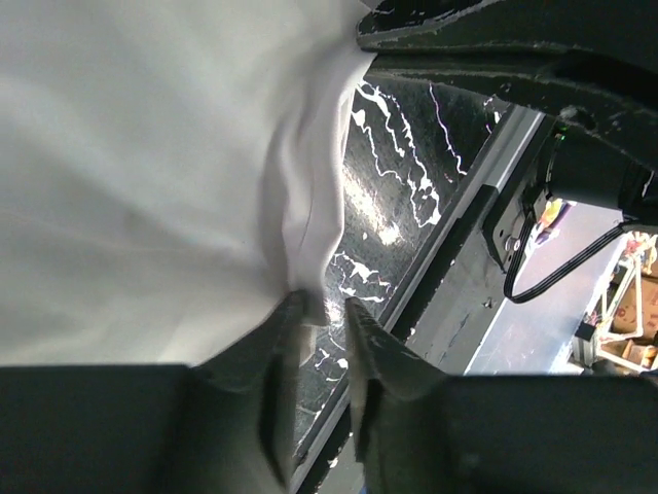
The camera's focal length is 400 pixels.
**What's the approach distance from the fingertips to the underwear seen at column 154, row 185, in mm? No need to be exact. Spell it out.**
sixteen millimetres

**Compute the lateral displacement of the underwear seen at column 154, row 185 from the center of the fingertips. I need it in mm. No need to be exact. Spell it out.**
fifty-four millimetres left

